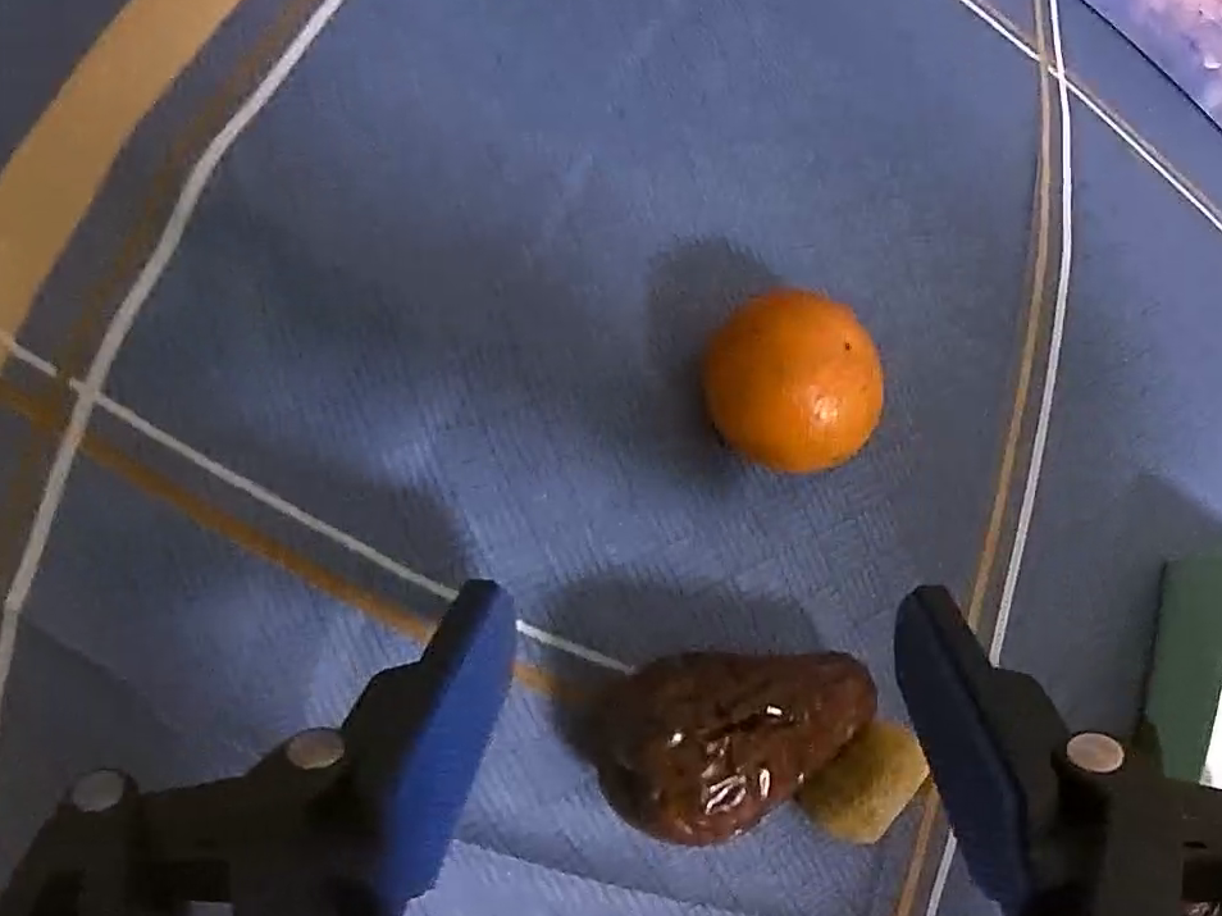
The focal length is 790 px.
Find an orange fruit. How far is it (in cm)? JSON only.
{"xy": [789, 373], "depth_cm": 13.9}
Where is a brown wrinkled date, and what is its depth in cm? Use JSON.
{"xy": [703, 743], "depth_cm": 11.5}
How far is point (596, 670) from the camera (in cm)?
13.5
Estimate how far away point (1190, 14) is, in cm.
26.5
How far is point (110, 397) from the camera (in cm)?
11.0
